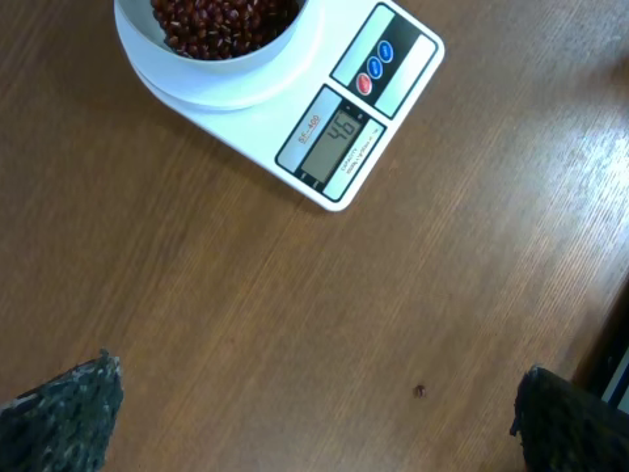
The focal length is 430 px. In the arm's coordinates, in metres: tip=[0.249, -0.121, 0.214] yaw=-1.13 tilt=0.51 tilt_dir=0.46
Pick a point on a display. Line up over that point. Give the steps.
Display: at (343, 126)
Spot straight below the gripper: (327, 299)
Offset right in the image ≈ 0.011 m
Offset up in the image ≈ 0.125 m
Image right, in the arm's axes = (cos(yaw), sin(yaw)) = (cos(-1.13), sin(-1.13)) = (0.427, -0.904)
Image up, in the arm's axes = (-sin(yaw), cos(yaw)) = (0.904, 0.427)
Move = offset right * image right + offset up * image up = 0.011 * (0.427, -0.904) + 0.125 * (0.904, 0.427) = (0.118, 0.043) m
Goal = tip + move = (0.249, -0.121) + (0.118, 0.043) = (0.367, -0.078) m
Distance to move = sqrt(0.118^2 + 0.043^2) = 0.126 m
Already lined up (within 0.02 m)? 0.126 >= 0.02, so no
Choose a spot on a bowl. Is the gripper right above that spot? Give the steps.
Bowl: at (270, 50)
Spot straight below the gripper: (327, 299)
Offset right in the image ≈ -0.035 m
Offset up in the image ≈ 0.154 m
Image right, in the arm's axes = (cos(yaw), sin(yaw)) = (cos(-1.13), sin(-1.13)) = (0.427, -0.904)
Image up, in the arm's axes = (-sin(yaw), cos(yaw)) = (0.904, 0.427)
Move = offset right * image right + offset up * image up = -0.035 * (0.427, -0.904) + 0.154 * (0.904, 0.427) = (0.124, 0.097) m
Goal = tip + move = (0.249, -0.121) + (0.124, 0.097) = (0.373, -0.024) m
Distance to move = sqrt(0.124^2 + 0.097^2) = 0.157 m
Lined up (within 0.02 m)? 0.157 >= 0.02, so no
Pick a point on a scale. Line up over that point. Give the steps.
Scale: at (308, 112)
Spot straight below the gripper: (327, 299)
Offset right in the image ≈ -0.015 m
Offset up in the image ≈ 0.135 m
Image right, in the arm's axes = (cos(yaw), sin(yaw)) = (cos(-1.13), sin(-1.13)) = (0.427, -0.904)
Image up, in the arm's axes = (-sin(yaw), cos(yaw)) = (0.904, 0.427)
Move = offset right * image right + offset up * image up = -0.015 * (0.427, -0.904) + 0.135 * (0.904, 0.427) = (0.116, 0.071) m
Goal = tip + move = (0.249, -0.121) + (0.116, 0.071) = (0.365, -0.050) m
Distance to move = sqrt(0.116^2 + 0.071^2) = 0.136 m
Already lined up (within 0.02 m)? 0.136 >= 0.02, so no
